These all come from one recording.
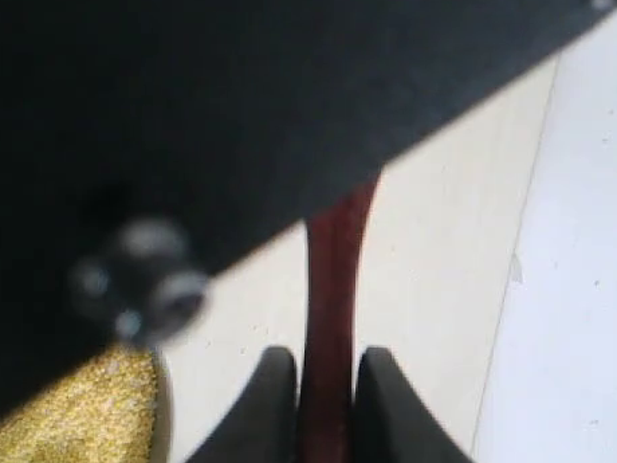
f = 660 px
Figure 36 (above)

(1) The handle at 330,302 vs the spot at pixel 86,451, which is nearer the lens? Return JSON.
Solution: {"answer": "handle at 330,302"}
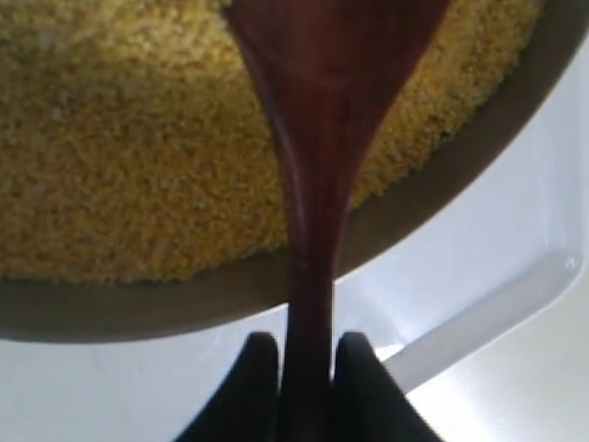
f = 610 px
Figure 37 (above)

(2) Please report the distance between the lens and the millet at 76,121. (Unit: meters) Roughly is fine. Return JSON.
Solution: {"answer_m": 0.11}
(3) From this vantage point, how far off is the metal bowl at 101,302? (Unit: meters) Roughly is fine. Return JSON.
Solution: {"answer_m": 0.12}
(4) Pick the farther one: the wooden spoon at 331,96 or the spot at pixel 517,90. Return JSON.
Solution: {"answer": "spot at pixel 517,90"}
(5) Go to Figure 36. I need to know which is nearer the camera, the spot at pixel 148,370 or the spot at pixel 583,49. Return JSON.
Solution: {"answer": "spot at pixel 148,370"}
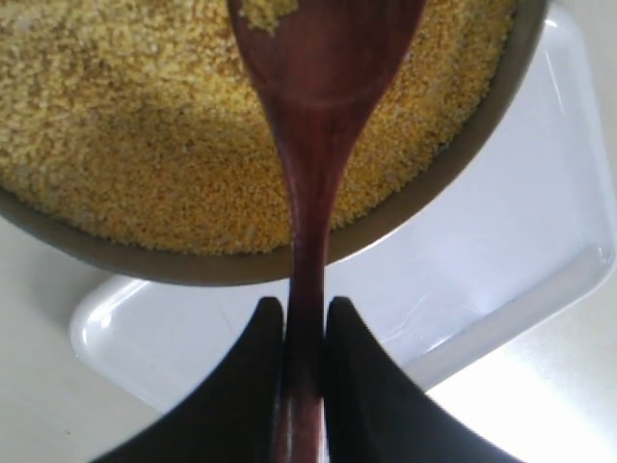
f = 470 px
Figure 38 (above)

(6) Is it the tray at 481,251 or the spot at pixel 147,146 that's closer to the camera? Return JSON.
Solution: {"answer": "spot at pixel 147,146"}
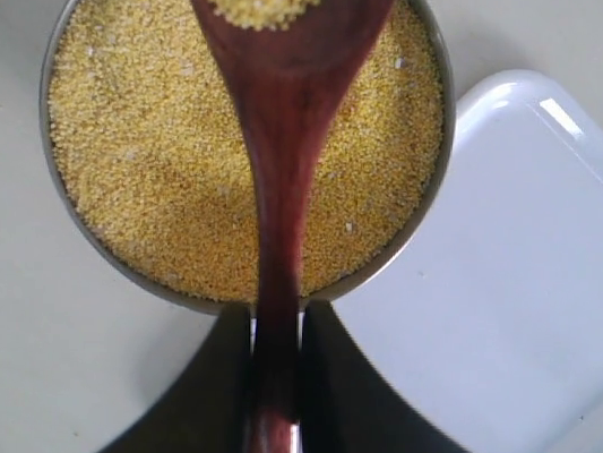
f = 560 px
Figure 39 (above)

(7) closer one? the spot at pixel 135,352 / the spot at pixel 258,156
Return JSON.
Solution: {"answer": "spot at pixel 258,156"}
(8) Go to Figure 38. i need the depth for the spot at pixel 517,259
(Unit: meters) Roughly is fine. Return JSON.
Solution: {"answer_m": 0.28}
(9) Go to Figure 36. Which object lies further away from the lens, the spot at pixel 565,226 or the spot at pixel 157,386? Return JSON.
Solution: {"answer": "spot at pixel 565,226"}
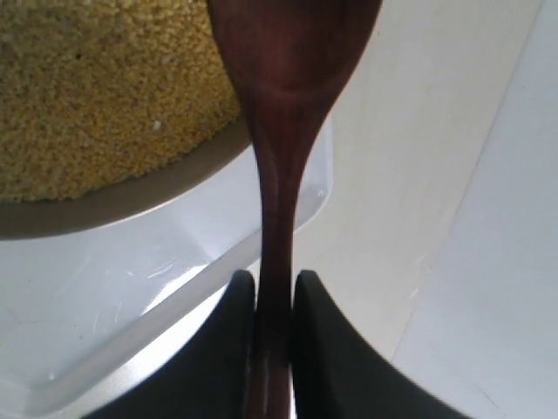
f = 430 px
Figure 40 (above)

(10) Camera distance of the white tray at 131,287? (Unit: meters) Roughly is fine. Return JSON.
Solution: {"answer_m": 0.27}
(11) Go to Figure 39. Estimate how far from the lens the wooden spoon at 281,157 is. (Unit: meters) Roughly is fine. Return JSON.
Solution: {"answer_m": 0.11}
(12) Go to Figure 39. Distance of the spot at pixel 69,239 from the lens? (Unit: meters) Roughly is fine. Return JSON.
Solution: {"answer_m": 0.27}
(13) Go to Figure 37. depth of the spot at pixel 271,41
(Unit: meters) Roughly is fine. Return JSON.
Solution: {"answer_m": 0.10}
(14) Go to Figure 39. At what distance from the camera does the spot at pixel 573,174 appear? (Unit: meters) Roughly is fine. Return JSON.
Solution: {"answer_m": 0.29}
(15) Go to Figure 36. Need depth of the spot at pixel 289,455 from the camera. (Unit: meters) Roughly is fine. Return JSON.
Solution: {"answer_m": 0.09}
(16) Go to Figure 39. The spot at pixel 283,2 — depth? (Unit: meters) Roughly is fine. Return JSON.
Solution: {"answer_m": 0.11}
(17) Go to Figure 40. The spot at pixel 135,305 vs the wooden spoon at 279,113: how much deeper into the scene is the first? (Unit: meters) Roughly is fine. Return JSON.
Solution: {"answer_m": 0.17}
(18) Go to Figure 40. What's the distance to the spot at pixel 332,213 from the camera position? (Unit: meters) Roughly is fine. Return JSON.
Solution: {"answer_m": 0.39}
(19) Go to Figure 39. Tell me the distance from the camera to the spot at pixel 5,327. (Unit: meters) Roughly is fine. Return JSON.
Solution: {"answer_m": 0.28}
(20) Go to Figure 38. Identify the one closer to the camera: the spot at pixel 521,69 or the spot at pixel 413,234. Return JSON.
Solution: {"answer": "spot at pixel 521,69"}
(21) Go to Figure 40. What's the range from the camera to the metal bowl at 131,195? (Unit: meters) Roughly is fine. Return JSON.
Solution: {"answer_m": 0.14}
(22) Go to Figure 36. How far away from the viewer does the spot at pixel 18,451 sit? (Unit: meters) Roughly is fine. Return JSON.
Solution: {"answer_m": 0.22}
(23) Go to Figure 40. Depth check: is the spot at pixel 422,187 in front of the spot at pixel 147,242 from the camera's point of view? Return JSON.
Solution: {"answer": false}
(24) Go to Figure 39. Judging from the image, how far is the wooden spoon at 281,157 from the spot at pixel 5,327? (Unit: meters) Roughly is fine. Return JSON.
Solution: {"answer_m": 0.23}
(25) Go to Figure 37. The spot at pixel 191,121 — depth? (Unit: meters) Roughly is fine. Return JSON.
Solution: {"answer_m": 0.12}
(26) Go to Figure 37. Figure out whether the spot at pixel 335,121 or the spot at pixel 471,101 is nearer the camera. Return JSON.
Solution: {"answer": "spot at pixel 335,121"}
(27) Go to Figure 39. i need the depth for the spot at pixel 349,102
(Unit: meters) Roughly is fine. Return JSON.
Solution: {"answer_m": 0.21}
